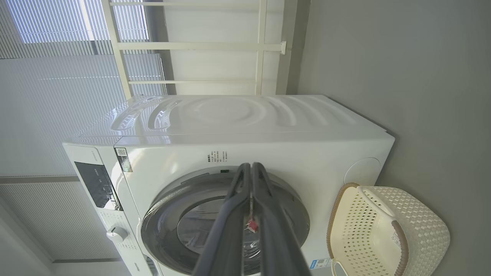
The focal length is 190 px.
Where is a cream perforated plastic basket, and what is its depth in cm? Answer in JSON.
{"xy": [389, 236], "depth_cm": 49.4}
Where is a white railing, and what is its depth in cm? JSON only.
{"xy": [259, 47], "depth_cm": 102.0}
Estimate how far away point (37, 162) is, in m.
1.295
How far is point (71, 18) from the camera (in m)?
0.933
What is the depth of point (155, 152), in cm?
39.9
